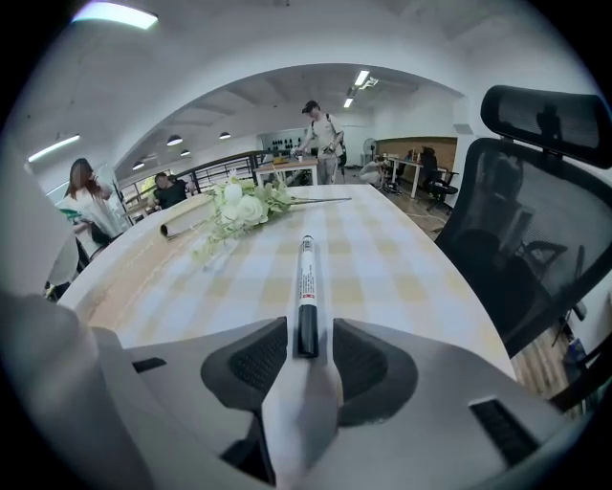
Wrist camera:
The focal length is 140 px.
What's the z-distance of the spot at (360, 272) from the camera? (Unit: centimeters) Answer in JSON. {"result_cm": 14.5}
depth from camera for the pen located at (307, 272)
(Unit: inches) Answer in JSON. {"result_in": 5.5}
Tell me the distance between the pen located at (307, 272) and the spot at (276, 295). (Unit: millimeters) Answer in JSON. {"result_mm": 36}
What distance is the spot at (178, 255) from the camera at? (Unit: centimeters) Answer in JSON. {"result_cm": 20.4}
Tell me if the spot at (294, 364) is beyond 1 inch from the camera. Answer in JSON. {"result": true}
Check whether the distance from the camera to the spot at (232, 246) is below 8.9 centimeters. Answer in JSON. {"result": false}
